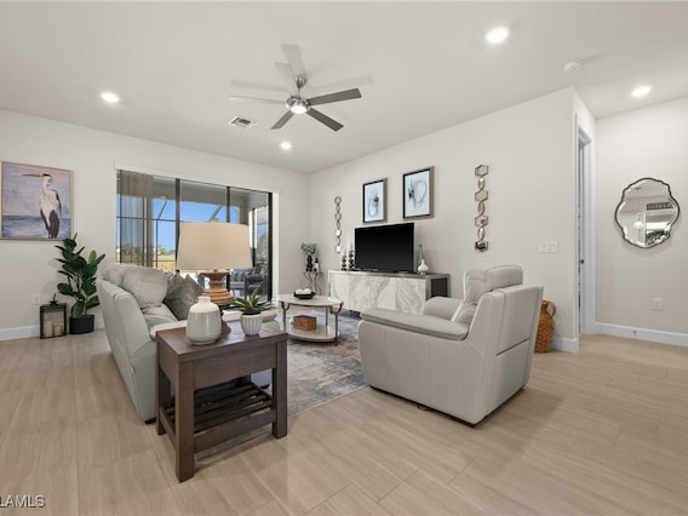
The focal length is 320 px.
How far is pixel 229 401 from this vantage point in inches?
73.5

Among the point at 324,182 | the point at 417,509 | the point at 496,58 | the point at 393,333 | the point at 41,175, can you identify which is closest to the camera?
the point at 417,509

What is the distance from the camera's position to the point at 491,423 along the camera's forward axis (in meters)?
1.92

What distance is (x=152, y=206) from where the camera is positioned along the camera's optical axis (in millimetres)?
5029

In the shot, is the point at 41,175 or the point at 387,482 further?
the point at 41,175

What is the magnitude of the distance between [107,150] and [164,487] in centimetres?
470

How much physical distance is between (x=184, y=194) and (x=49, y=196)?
181 cm

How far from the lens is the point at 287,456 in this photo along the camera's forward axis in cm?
163

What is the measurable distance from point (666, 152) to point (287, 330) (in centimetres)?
485

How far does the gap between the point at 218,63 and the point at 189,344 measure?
2.55 meters

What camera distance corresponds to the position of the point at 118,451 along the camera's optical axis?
1.67m

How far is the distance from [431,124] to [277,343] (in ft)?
12.0

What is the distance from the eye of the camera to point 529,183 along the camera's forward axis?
11.6ft

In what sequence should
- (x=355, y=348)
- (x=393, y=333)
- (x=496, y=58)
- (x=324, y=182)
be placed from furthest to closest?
(x=324, y=182)
(x=355, y=348)
(x=496, y=58)
(x=393, y=333)

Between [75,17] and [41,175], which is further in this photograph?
[41,175]

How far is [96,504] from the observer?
1.31 metres

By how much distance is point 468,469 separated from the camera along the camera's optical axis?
150cm

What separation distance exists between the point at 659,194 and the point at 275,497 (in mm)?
4845

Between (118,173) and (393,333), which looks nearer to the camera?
(393,333)

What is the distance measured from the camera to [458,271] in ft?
13.9

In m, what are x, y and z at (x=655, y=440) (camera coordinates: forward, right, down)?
(1.73, 1.74, 1.02)

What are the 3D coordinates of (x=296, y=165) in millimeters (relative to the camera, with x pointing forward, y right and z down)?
(6191, -931, -1808)

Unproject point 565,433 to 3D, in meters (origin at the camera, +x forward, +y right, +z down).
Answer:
(1.81, 1.28, 1.01)
